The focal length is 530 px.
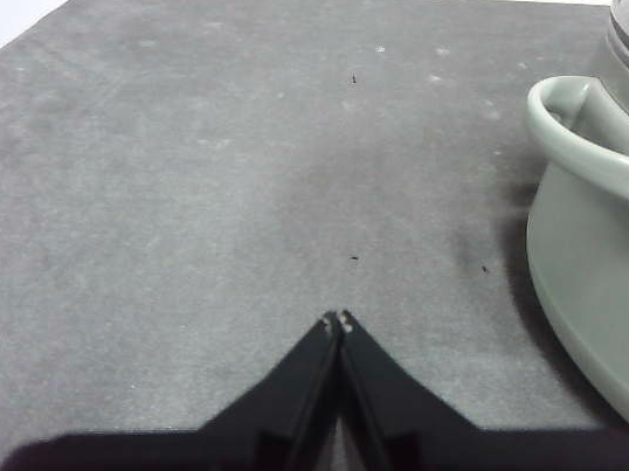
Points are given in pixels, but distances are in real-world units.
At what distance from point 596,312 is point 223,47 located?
454 millimetres

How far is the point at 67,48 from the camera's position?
532 millimetres

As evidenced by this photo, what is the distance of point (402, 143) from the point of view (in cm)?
40.0

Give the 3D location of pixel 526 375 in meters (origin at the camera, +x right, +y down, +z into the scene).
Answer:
(0.097, 0.064, 0.242)

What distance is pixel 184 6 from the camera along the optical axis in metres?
0.645

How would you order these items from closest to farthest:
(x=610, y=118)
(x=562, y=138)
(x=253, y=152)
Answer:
1. (x=562, y=138)
2. (x=610, y=118)
3. (x=253, y=152)

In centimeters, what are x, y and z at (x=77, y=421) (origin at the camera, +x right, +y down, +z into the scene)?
(-9.6, 7.6, 22.5)

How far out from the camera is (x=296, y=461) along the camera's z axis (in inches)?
3.13

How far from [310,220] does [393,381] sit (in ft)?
0.775

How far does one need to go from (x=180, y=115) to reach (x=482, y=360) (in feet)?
0.995

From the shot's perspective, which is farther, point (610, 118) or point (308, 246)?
point (308, 246)

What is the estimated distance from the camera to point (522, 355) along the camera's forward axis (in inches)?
9.85

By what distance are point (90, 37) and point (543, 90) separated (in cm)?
50.5

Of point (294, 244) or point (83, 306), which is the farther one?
point (294, 244)

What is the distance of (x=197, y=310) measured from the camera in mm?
270

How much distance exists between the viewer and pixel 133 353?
0.251 metres

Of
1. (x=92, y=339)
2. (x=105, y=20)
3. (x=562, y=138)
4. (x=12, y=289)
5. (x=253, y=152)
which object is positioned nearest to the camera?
(x=562, y=138)

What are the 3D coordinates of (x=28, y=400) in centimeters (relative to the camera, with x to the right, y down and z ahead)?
(-12.0, 6.9, 23.2)

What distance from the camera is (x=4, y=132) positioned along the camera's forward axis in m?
0.404

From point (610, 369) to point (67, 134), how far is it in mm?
380

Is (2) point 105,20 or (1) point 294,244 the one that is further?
(2) point 105,20

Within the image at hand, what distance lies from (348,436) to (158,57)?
1.602 ft

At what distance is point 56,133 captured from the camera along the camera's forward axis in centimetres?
40.3
